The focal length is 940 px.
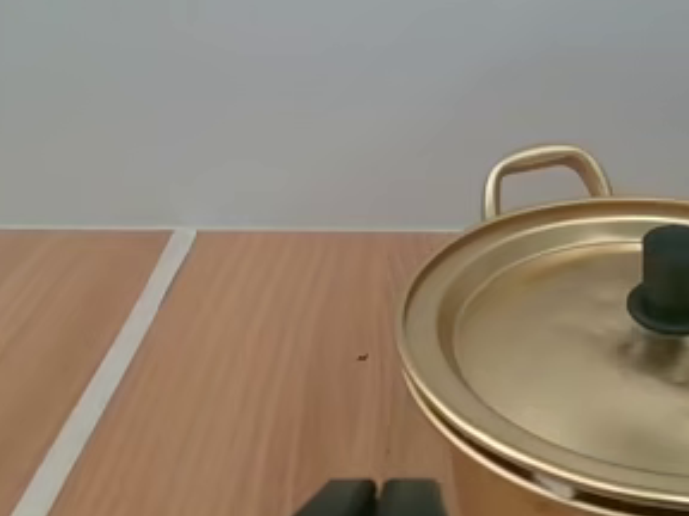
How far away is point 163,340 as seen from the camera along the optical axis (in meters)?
0.42

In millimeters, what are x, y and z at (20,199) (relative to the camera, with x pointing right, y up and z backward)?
(-167, 30, -516)

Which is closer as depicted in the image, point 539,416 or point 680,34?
point 539,416

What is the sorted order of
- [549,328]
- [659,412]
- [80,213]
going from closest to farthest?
[659,412]
[549,328]
[80,213]

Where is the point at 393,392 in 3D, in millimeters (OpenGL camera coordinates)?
(20, -55, -375)

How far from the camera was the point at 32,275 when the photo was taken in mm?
478

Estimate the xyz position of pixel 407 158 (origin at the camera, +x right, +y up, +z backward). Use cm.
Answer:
(3.3, 5.0, -47.6)

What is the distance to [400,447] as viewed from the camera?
34.4cm

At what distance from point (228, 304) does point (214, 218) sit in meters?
0.08

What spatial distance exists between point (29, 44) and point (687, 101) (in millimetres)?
319

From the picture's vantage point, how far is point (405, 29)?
0.44 m

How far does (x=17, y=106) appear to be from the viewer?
49.0cm

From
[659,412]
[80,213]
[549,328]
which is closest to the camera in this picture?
[659,412]

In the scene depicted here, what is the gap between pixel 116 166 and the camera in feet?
1.64

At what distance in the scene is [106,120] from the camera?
1.598 feet

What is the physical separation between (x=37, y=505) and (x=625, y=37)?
31.9cm

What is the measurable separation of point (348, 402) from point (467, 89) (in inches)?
6.80

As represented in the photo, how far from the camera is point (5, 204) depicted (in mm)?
519

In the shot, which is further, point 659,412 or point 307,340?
point 307,340

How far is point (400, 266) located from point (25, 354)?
0.17 meters

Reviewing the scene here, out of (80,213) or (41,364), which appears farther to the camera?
(80,213)

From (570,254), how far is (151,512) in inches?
6.70

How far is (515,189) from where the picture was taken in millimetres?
476
